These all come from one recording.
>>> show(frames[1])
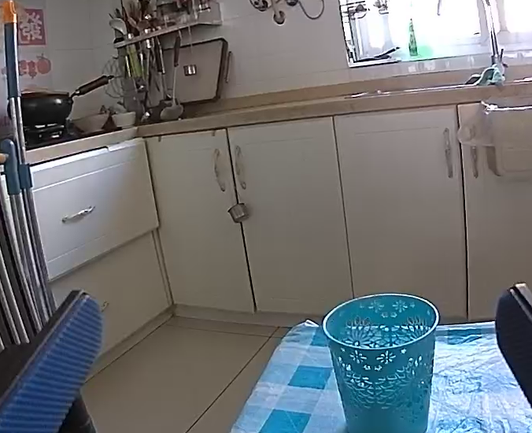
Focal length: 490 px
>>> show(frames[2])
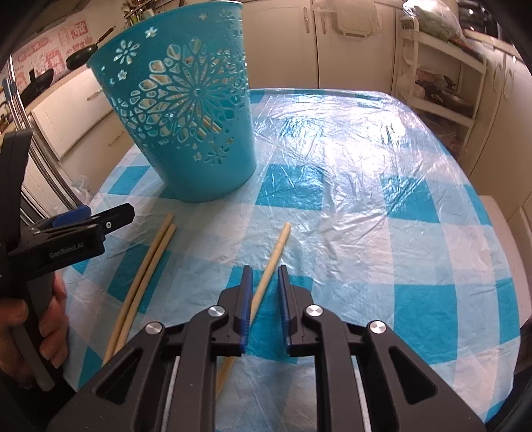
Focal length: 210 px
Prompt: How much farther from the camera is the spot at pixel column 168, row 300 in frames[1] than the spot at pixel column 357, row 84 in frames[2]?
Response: 1.14 meters.

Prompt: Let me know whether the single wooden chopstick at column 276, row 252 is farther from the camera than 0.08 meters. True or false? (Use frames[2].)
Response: True.

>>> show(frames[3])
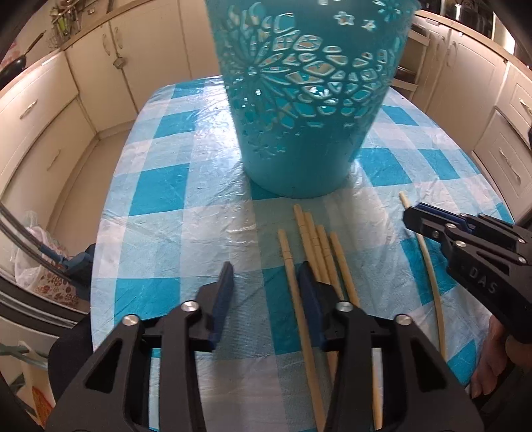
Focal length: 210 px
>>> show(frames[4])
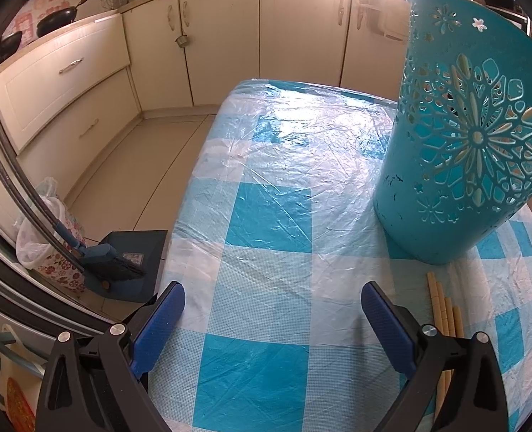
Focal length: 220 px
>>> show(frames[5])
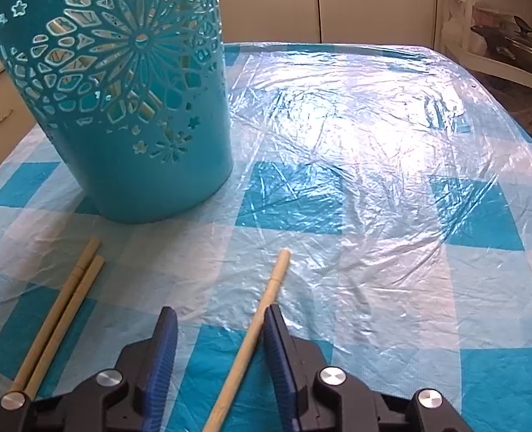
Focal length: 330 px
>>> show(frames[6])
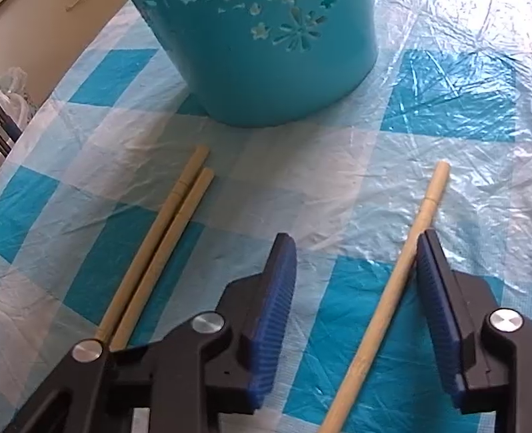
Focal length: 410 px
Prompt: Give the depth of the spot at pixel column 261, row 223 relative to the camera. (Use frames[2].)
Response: ~0.16 meters.

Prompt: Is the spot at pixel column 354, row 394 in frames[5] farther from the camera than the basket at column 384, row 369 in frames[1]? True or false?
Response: False.

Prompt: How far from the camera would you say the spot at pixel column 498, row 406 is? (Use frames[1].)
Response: ~0.54 meters.

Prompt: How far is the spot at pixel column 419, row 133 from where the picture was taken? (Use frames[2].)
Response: ~0.21 meters.

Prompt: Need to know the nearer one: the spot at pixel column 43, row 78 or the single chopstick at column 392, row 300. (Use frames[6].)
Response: The single chopstick at column 392, row 300.

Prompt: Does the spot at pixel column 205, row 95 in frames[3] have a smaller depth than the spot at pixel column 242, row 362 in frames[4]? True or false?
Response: False.

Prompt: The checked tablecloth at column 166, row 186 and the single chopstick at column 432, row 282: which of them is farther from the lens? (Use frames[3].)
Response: The checked tablecloth.

